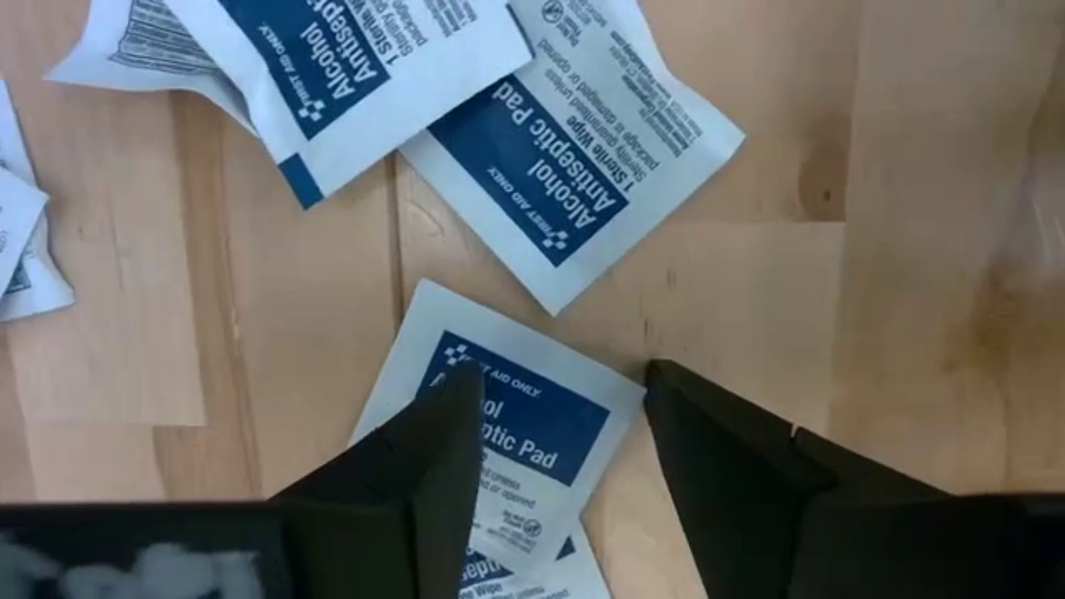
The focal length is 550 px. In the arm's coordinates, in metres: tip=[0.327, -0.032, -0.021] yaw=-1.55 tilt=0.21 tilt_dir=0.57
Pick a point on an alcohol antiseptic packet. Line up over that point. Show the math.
Alcohol antiseptic packet: at (350, 69)
Going straight down, the gripper lands at: (580, 391)
Error right in the picture ≈ -0.041 m
Error up in the picture ≈ 0.060 m
Picture right, in the arm's axes = (cos(yaw), sin(yaw)) = (cos(-1.55), sin(-1.55)) = (0.021, -1.000)
Picture up, in the arm's axes = (-sin(yaw), cos(yaw)) = (1.000, 0.021)
Move = error right * picture right + error up * picture up = -0.041 * (0.021, -1.000) + 0.060 * (1.000, 0.021) = (0.059, 0.042) m
Goal = tip + move = (0.327, -0.032) + (0.059, 0.042) = (0.386, 0.010) m
Length of the move = sqrt(0.059^2 + 0.042^2) = 0.072 m
Lined up before moving (within 0.02 m)? 0.072 >= 0.02, so no
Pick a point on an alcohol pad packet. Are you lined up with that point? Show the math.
Alcohol pad packet: at (563, 160)
Going straight down, the gripper lands at: (580, 391)
Error right in the picture ≈ -0.004 m
Error up in the picture ≈ 0.045 m
Picture right, in the arm's axes = (cos(yaw), sin(yaw)) = (cos(-1.55), sin(-1.55)) = (0.021, -1.000)
Picture up, in the arm's axes = (-sin(yaw), cos(yaw)) = (1.000, 0.021)
Move = error right * picture right + error up * picture up = -0.004 * (0.021, -1.000) + 0.045 * (1.000, 0.021) = (0.045, 0.005) m
Goal = tip + move = (0.327, -0.032) + (0.045, 0.005) = (0.372, -0.027) m
Length of the move = sqrt(0.045^2 + 0.005^2) = 0.045 m
Lined up (within 0.02 m)? 0.045 >= 0.02, so no
